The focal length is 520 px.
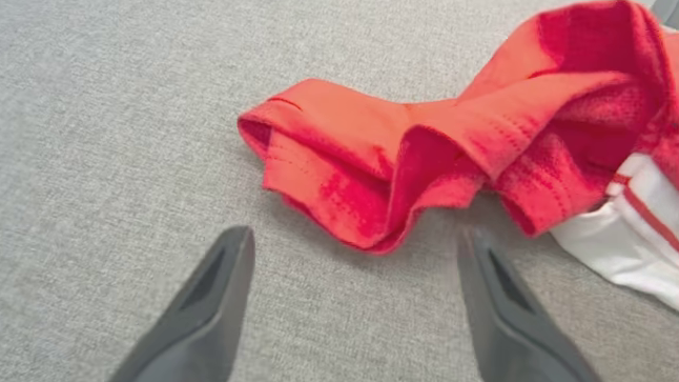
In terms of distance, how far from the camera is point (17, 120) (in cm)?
21.1

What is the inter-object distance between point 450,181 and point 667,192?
8.6 centimetres

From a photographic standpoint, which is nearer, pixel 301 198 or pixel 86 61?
pixel 301 198

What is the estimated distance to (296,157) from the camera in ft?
0.632

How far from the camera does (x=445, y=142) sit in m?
0.162

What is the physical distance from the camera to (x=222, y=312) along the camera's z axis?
84 mm

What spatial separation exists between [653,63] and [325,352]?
0.142 meters

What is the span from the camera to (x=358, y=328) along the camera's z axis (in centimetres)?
17.4

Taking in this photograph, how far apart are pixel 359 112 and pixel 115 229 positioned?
103 millimetres

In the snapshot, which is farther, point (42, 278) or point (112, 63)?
point (112, 63)

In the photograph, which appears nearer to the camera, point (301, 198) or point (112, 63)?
point (301, 198)

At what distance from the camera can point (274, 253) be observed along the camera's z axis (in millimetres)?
187

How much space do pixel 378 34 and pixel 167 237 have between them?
0.183 meters

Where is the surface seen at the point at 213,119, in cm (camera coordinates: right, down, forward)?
(-5.5, -3.1, 22.7)

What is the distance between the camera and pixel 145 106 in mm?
226

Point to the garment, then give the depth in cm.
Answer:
[403,159], 16.4 cm

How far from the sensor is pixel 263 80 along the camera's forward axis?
0.827 feet

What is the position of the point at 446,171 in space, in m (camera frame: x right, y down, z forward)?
(0.034, -0.006, 0.165)
